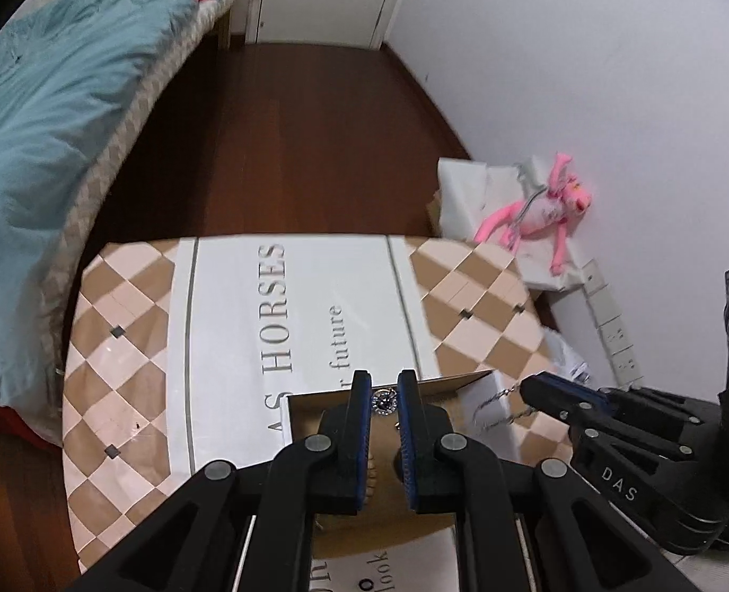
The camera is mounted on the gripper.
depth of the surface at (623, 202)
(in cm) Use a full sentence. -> The depth of the surface at (623, 202) is 59.6 cm.
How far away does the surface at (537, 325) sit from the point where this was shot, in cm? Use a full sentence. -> The camera is separated from the surface at (537, 325) by 38.4 cm.
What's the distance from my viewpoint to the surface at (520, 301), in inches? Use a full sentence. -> Measured from the camera, the surface at (520, 301) is 15.6 in away.
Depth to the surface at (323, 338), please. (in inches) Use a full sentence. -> The surface at (323, 338) lies at roughly 12.4 in from the camera.
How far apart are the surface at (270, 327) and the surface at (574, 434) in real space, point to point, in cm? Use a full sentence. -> Going straight from the surface at (270, 327) to the surface at (574, 434) covers 26.9 cm.
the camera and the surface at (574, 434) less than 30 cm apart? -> Yes
